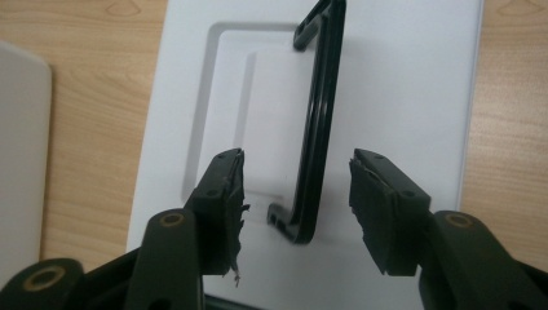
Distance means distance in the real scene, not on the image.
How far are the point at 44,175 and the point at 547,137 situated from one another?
328 millimetres

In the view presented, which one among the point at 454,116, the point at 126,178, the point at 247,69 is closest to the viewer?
the point at 454,116

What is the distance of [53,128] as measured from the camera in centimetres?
22.1

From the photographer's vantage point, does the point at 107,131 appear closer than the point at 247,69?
No

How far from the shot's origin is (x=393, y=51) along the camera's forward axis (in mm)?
161

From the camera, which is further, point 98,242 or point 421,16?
point 98,242

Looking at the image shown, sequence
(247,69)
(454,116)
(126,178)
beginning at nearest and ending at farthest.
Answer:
(454,116), (247,69), (126,178)

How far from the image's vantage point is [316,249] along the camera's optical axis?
15.3 cm

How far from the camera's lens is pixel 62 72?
222 mm

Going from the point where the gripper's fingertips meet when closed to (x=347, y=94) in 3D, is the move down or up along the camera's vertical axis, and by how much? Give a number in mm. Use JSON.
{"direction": "up", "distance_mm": 41}

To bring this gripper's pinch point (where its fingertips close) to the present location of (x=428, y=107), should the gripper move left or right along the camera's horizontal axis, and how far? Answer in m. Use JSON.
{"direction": "right", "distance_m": 0.077}

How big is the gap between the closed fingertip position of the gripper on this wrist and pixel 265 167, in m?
0.055

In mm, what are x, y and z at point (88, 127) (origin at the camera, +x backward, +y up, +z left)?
(-213, 21, 141)

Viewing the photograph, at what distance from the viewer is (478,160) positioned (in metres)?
0.153

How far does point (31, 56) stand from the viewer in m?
0.205

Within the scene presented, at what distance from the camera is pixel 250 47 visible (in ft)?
0.582

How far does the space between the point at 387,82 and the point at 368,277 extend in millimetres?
108

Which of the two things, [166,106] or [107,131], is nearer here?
[166,106]

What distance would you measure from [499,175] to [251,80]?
14.9 centimetres

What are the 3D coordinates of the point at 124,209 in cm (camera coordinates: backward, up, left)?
(-20.2, -4.0, 10.8)

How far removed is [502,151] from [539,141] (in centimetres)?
1.8

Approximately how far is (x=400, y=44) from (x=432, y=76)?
0.085 ft

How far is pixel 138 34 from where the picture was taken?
208mm

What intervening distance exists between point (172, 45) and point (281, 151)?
101mm

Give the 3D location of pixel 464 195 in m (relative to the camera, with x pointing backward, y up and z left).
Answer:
(-0.153, -0.023, -0.105)

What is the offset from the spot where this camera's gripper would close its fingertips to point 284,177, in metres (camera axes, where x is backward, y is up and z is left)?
(-0.050, -0.007, 0.002)

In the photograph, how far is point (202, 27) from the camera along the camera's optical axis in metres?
0.180
